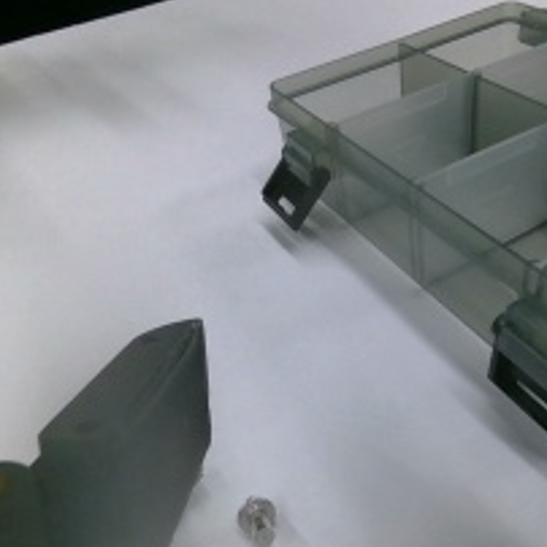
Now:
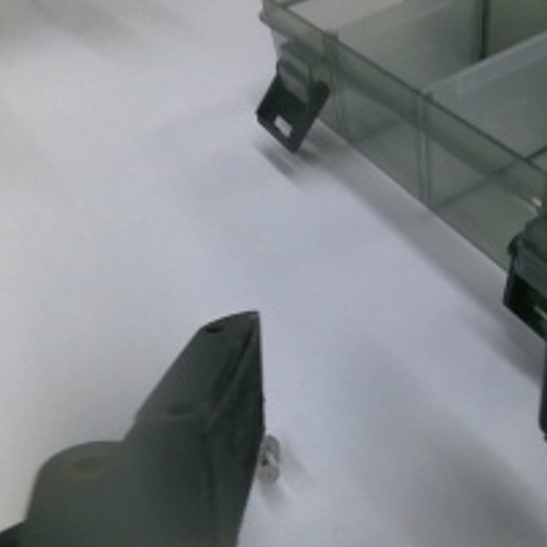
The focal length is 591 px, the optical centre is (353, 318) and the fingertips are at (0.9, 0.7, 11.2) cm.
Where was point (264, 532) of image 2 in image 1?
out of view
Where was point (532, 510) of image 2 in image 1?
out of view
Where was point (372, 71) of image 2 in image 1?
[369, 161]
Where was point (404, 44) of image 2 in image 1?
[400, 135]
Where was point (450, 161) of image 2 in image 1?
[439, 243]
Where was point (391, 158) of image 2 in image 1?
[386, 237]
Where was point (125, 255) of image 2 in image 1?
[133, 322]
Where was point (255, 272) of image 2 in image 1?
[255, 341]
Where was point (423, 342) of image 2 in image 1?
[415, 412]
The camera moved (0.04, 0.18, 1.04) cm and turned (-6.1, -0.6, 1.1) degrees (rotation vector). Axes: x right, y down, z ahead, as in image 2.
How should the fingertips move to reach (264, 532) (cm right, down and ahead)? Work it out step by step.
Same point in image 1: out of view, so can't triangulate
Depth ≈ 12.8 cm
Right of the camera = (x − centre x) × depth ÷ focal length = (264 − 353) × 12.8 ÷ 591 = -1.9 cm
Down from the camera = (y − centre y) × depth ÷ focal length = (532 − 318) × 12.8 ÷ 591 = 4.6 cm
From the fingertips = (right, down, depth) − fingertips = (-1.9, 4.6, 12.8) − (0.9, 0.7, 11.2) = (-2.8, 3.9, 1.6) cm
Between the fingers? no
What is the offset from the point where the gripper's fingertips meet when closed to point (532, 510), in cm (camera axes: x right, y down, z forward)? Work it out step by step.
Same point in image 1: out of view, so can't triangulate
Depth ≈ 12.3 cm
Right of the camera = (x − centre x) × depth ÷ focal length = (532 − 353) × 12.3 ÷ 591 = 3.7 cm
Down from the camera = (y − centre y) × depth ÷ focal length = (510 − 318) × 12.3 ÷ 591 = 4.0 cm
From the fingertips = (right, down, depth) − fingertips = (3.7, 4.0, 12.3) − (0.9, 0.7, 11.2) = (2.8, 3.3, 1.1) cm
Between the fingers? no
